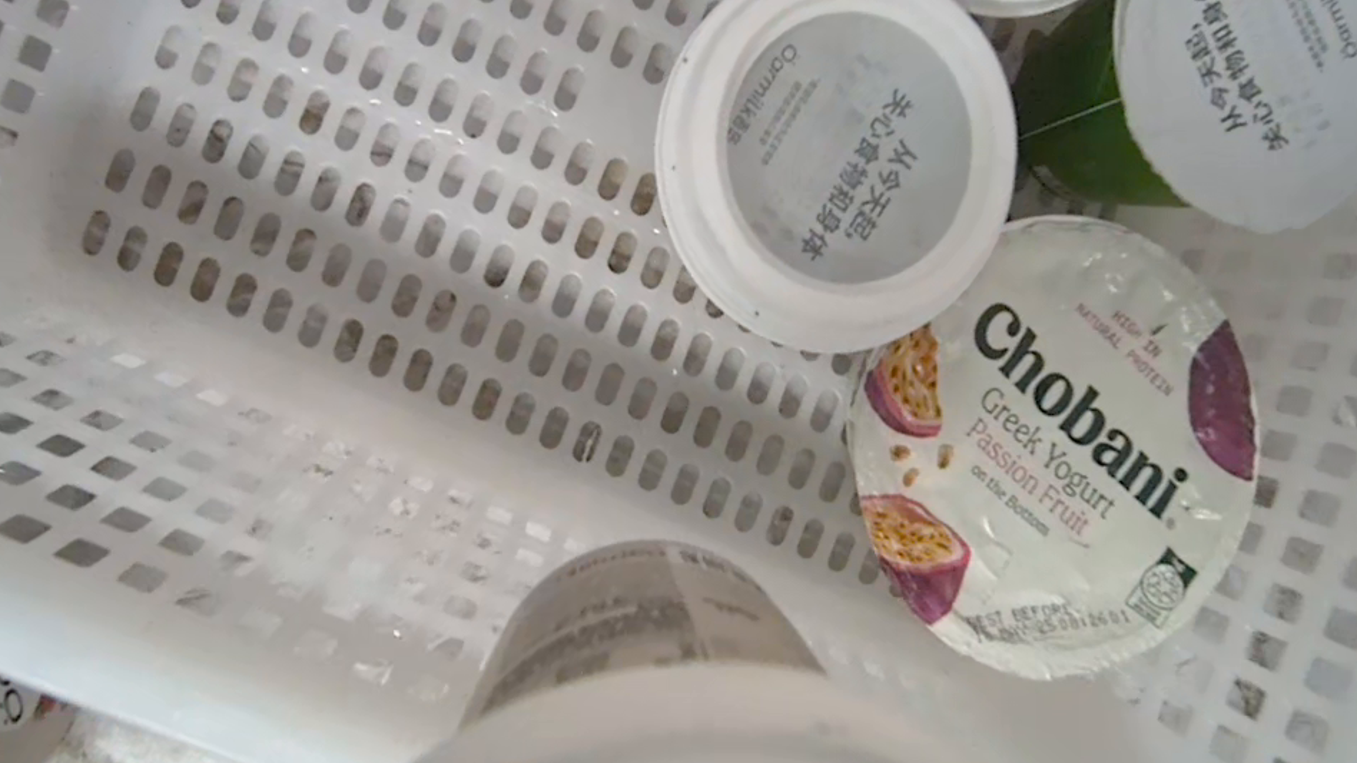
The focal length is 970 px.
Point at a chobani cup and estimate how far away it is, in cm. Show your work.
Location: (1052, 428)
Edge pixels: (912, 607), (1217, 305)
Span in pixels = √((1217 − 912)² + (607 − 305)²) = 429 px
True span ≈ 9.2 cm
Depth = focal length × true span / span in pixels = 970 × 9.2 / 429 = 20.8 cm
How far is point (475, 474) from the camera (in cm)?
24.7
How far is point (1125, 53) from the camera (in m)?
0.20
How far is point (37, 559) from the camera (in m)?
0.15
